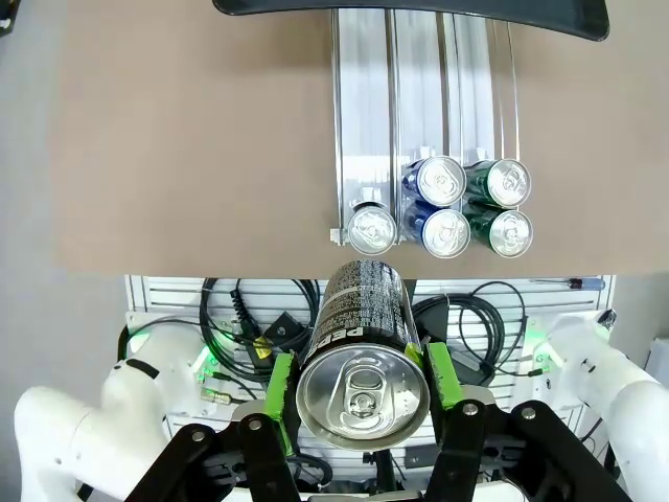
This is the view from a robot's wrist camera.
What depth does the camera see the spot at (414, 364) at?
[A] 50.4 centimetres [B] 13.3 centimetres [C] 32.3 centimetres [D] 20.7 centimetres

[B]

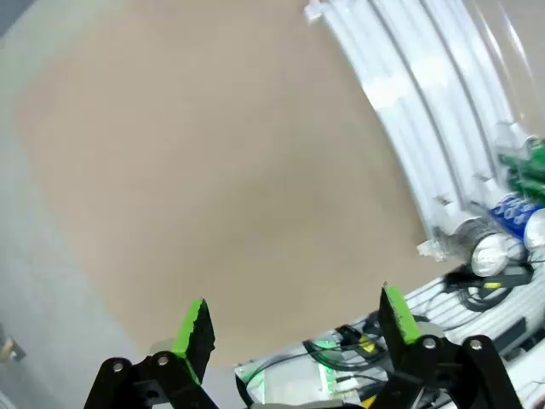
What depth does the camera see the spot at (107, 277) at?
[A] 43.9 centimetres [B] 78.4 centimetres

[A]

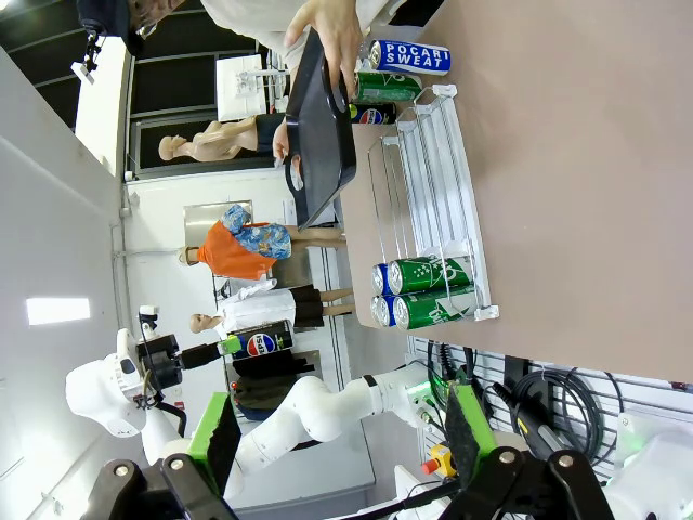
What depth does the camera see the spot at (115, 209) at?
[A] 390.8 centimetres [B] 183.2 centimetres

[A]

